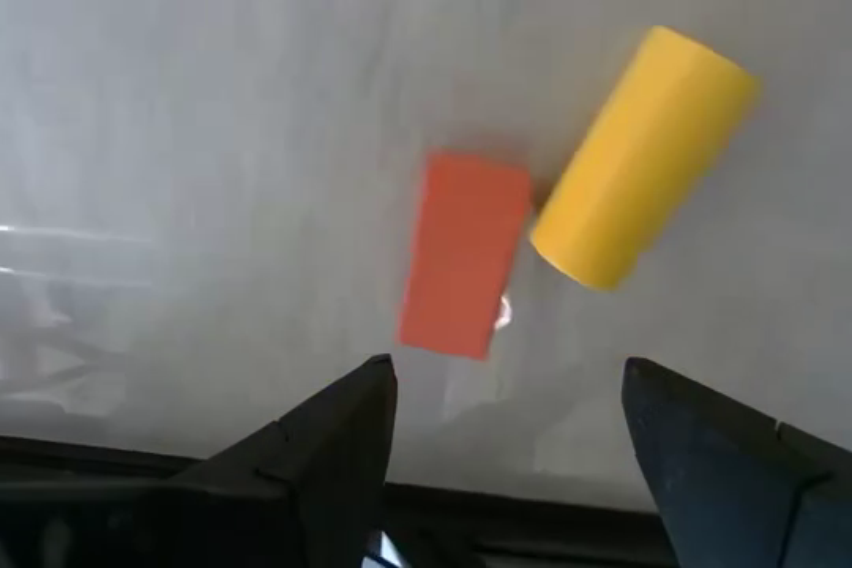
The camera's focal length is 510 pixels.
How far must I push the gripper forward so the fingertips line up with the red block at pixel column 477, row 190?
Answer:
41 millimeters
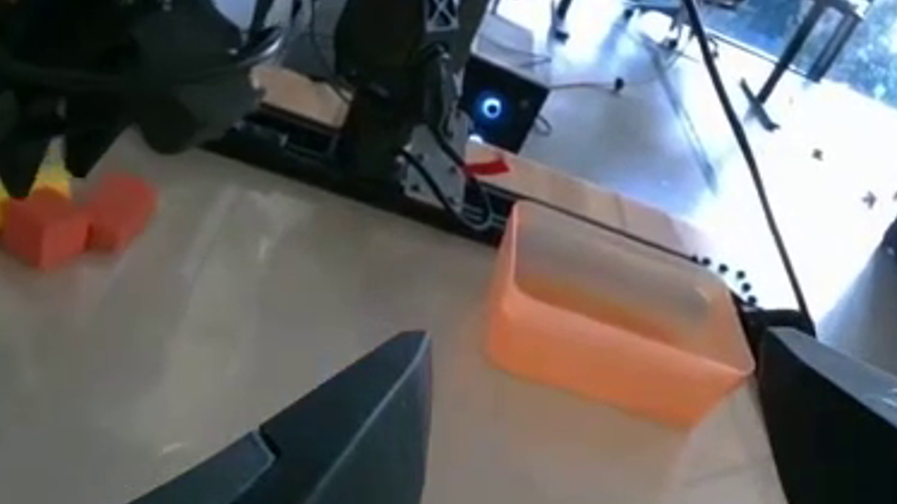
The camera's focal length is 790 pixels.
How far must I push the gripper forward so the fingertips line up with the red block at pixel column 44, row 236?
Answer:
303 millimeters
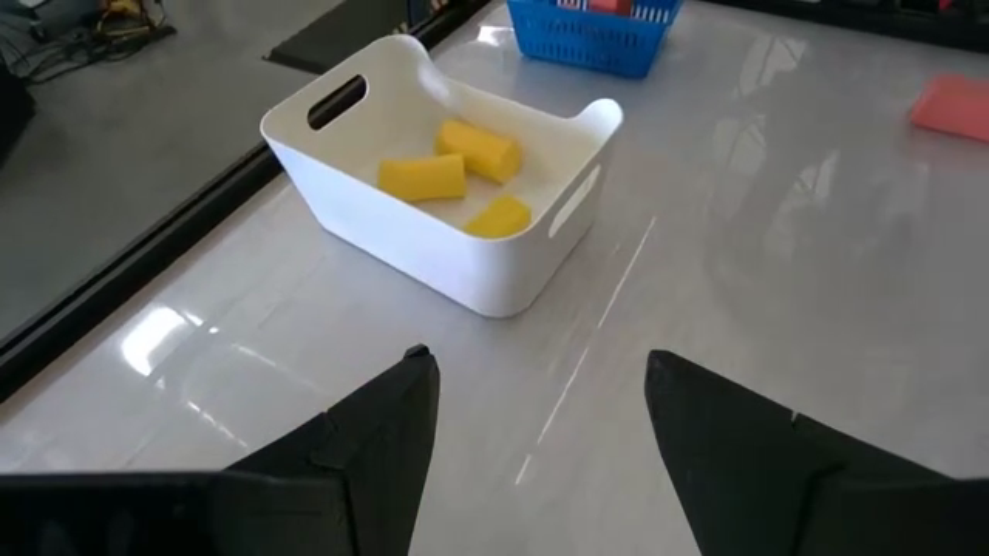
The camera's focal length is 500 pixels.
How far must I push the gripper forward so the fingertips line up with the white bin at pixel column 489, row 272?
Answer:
164 millimeters
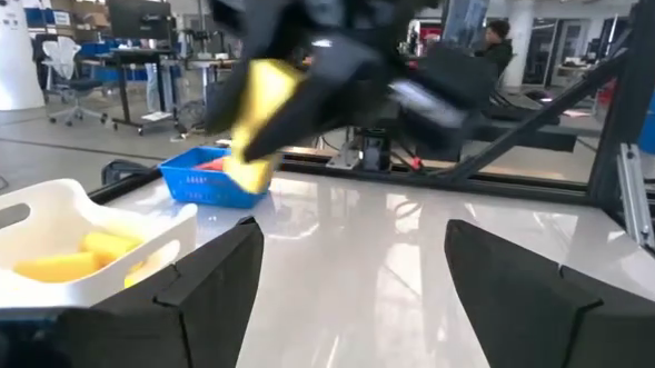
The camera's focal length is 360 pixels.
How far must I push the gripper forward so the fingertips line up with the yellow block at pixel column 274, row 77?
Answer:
91 millimeters
